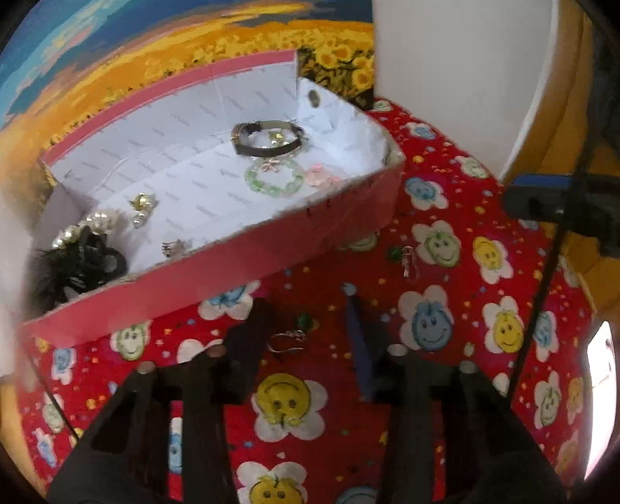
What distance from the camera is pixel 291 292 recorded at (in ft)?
0.427

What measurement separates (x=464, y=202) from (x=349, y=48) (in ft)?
0.661

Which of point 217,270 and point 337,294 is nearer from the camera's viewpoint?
point 217,270

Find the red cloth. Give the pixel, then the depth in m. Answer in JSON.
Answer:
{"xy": [465, 311], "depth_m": 0.119}

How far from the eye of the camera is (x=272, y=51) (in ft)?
0.499

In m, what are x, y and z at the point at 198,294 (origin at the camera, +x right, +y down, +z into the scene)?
(-0.059, 0.023, 0.117)

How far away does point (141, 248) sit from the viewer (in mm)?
146

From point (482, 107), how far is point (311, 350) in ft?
2.176

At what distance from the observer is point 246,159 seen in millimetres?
195

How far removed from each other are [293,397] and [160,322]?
87 mm

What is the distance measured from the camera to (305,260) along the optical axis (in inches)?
5.42

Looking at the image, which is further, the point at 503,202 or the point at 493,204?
the point at 493,204

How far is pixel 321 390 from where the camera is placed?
102 mm

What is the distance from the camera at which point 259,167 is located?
18.7 centimetres

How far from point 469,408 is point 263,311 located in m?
0.093

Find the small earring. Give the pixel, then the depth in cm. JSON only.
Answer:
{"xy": [287, 342], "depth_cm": 11.5}

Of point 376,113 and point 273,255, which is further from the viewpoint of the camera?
point 376,113

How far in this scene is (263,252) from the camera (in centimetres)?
11.2

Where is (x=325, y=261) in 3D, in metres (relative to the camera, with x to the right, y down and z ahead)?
(0.009, 0.005, 0.140)
